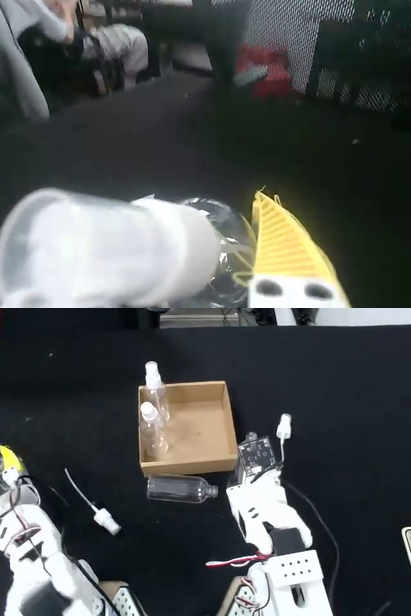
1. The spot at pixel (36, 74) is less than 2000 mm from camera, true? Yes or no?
Yes.
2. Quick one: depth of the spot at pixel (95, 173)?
I'd estimate 295 mm.
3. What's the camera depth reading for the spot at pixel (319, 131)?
Maybe 360 mm.
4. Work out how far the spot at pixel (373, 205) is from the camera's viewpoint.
Depth: 256 mm.
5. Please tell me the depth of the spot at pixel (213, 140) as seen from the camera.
Depth: 344 mm.
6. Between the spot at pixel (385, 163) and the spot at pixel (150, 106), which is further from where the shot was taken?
That's the spot at pixel (150, 106).
